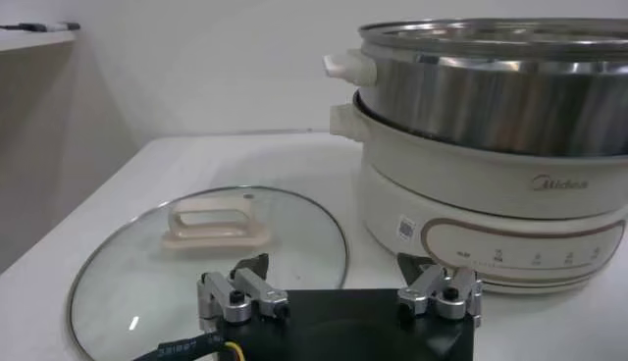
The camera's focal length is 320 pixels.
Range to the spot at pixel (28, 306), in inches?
Close to 12 inches.

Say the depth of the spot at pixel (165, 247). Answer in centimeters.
About 37 centimeters from the camera.

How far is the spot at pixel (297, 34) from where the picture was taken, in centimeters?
Maybe 59 centimeters.

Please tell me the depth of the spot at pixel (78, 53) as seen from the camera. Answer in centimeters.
60 centimeters from the camera.

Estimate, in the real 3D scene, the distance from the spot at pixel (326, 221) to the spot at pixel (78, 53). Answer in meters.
I get 0.57 meters.

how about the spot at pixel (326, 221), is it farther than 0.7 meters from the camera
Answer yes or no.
no

